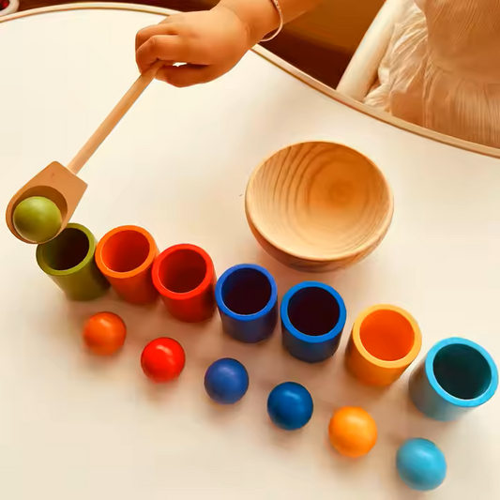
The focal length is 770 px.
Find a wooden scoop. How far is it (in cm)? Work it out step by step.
Location: (68, 177)
Endpoints: (13, 234), (161, 63)
Size in the image = sqrt((161 - 13)^2 + (234 - 63)^2) = 226 px
True size: about 14.3 cm
Distance = focal length * true size / size in the image = 770 * 14.3 / 226 = 48.7 cm
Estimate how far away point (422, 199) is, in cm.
55.1
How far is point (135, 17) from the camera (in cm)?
65.0
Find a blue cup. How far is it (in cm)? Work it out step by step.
Location: (453, 379)
Endpoints: (414, 403), (491, 356)
Size in the image = sqrt((491 - 414)^2 + (403 - 356)^2) = 90 px
True size: about 5.4 cm
Distance = focal length * true size / size in the image = 770 * 5.4 / 90 = 46.2 cm
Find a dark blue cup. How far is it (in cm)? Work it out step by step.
Location: (312, 321)
Endpoints: (310, 362), (314, 281)
Size in the image = sqrt((314 - 310)^2 + (362 - 281)^2) = 81 px
True size: about 5.1 cm
Distance = focal length * true size / size in the image = 770 * 5.1 / 81 = 48.5 cm
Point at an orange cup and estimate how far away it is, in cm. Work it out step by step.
Location: (383, 344)
Endpoints: (361, 381), (402, 310)
Size in the image = sqrt((402 - 361)^2 + (381 - 310)^2) = 82 px
True size: about 5.1 cm
Distance = focal length * true size / size in the image = 770 * 5.1 / 82 = 47.9 cm
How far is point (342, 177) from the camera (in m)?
0.544
